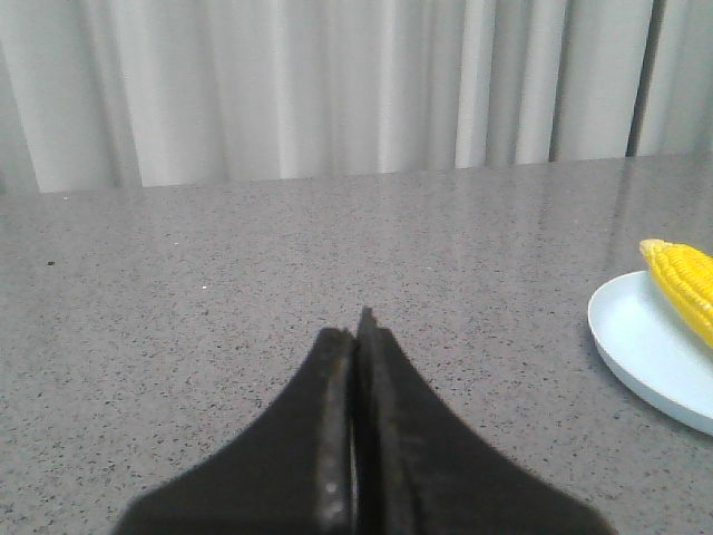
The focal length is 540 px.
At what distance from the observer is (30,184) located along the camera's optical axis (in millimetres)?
702

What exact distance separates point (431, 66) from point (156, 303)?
1.487 feet

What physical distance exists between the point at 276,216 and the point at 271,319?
207mm

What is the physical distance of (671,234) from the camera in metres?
0.537

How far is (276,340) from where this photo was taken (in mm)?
399

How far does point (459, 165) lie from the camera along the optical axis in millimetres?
751

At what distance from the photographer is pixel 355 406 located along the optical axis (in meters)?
0.106

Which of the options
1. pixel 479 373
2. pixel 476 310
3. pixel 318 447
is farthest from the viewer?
pixel 476 310

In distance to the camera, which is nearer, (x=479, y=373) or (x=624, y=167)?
(x=479, y=373)

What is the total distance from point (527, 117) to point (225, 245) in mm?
442

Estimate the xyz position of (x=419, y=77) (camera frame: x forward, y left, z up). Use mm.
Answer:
(700, -79, 211)

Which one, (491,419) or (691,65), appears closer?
(491,419)

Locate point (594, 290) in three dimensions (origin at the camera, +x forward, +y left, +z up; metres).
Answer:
(0.448, -0.193, -0.039)

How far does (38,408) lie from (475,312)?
0.305m

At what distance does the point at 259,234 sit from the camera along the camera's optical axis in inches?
22.42

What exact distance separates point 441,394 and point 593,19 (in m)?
0.575

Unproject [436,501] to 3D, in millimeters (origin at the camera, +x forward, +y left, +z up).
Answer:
(60, -9, -28)

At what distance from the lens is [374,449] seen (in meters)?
0.082

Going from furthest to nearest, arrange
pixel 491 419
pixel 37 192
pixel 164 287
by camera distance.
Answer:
pixel 37 192
pixel 164 287
pixel 491 419

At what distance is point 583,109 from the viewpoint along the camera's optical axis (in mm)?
749

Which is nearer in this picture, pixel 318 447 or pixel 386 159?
pixel 318 447

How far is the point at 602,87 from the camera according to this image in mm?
734

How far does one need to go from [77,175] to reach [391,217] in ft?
1.347
